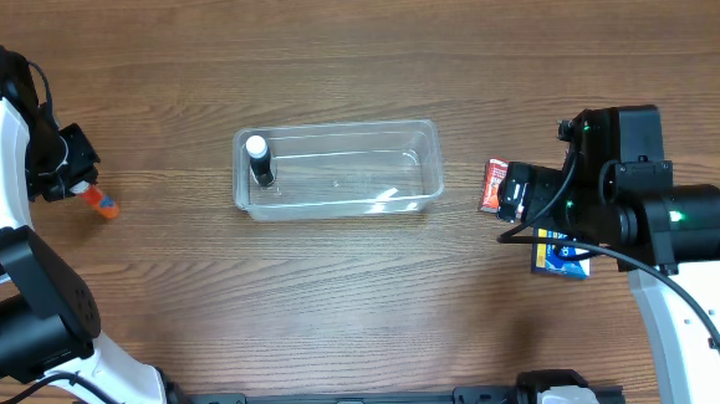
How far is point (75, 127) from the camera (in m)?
0.750
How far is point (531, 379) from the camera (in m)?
0.694
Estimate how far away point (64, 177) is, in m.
0.724
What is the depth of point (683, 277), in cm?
41.7
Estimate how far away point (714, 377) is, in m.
0.398
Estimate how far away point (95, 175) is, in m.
0.757
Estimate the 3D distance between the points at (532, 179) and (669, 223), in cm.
18.7
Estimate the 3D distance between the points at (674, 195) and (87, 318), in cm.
49.0
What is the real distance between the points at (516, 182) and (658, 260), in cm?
21.8
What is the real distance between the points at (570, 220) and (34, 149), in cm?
58.8
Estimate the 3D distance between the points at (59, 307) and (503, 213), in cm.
45.5
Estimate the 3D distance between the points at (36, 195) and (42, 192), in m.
0.009
